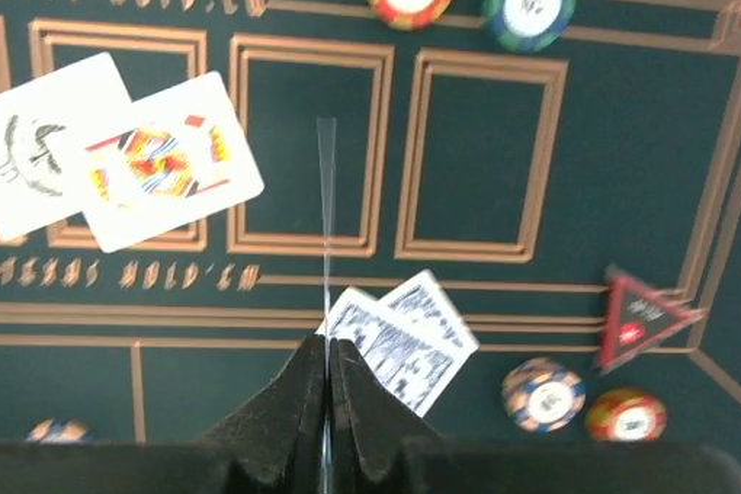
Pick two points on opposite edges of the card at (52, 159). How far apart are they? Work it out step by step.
Real span ≈ 6.4 cm
Endpoints: (21, 86), (74, 212)
Apparent span = √((74 − 21)² + (212 − 86)²) = 137 px
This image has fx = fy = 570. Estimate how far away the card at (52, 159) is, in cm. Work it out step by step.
Distance from the camera = focal length × real span / apparent span = 570 × 6.4 / 137 = 26.6 cm
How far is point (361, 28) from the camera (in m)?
0.278
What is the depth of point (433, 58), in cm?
28.6
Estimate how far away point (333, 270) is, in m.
0.318
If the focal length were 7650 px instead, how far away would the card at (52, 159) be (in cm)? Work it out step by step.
Distance from the camera = focal length × real span / apparent span = 7650 × 6.4 / 137 = 357.4 cm
